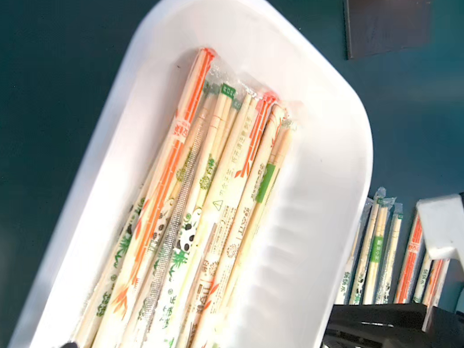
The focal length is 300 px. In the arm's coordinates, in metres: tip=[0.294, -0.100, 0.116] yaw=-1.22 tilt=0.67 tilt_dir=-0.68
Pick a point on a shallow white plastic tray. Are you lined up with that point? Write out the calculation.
Shallow white plastic tray: pixel (217, 15)
Going straight down, the gripper lands at: (143, 241)
Gap right in the image ~ 0.032 m
Gap up in the image ~ 0.111 m
Image right, in the arm's axes = (cos(yaw), sin(yaw)) = (cos(-1.22), sin(-1.22)) = (0.344, -0.939)
Image up, in the arm's axes = (-sin(yaw), cos(yaw)) = (0.939, 0.344)
Move = gap right * image right + gap up * image up = 0.032 * (0.344, -0.939) + 0.111 * (0.939, 0.344) = (0.115, 0.008) m
Goal = tip + move = (0.294, -0.100) + (0.115, 0.008) = (0.409, -0.092) m
Length of the move = sqrt(0.115**2 + 0.008**2) = 0.115 m
Lined up (within 0.02 m)? 0.115 >= 0.02, so no
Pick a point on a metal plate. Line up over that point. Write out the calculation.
Metal plate: pixel (386, 21)
Going straight down, the gripper lands at: (143, 241)
Gap right in the image ~ 0.235 m
Gap up in the image ~ 0.148 m
Image right, in the arm's axes = (cos(yaw), sin(yaw)) = (cos(-1.22), sin(-1.22)) = (0.344, -0.939)
Image up, in the arm's axes = (-sin(yaw), cos(yaw)) = (0.939, 0.344)
Move = gap right * image right + gap up * image up = 0.235 * (0.344, -0.939) + 0.148 * (0.939, 0.344) = (0.220, -0.170) m
Goal = tip + move = (0.294, -0.100) + (0.220, -0.170) = (0.514, -0.270) m
Length of the move = sqrt(0.220**2 + (-0.170)**2) = 0.278 m
Lined up before the move (within 0.02 m)? 0.278 >= 0.02, so no
